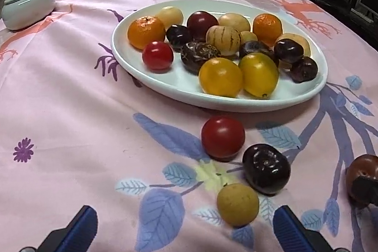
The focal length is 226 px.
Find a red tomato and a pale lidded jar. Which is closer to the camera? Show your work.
Red tomato: at (223, 137), depth: about 15.7 cm
Pale lidded jar: at (28, 5), depth: about 32.5 cm
Compare the depths: 15.7 < 32.5
Closer to the camera: red tomato
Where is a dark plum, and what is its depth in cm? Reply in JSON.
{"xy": [267, 167], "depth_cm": 13.5}
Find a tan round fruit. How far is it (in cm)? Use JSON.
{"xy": [238, 204], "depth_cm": 12.6}
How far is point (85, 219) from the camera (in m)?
0.10
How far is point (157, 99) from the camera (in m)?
0.20
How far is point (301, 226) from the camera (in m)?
0.09
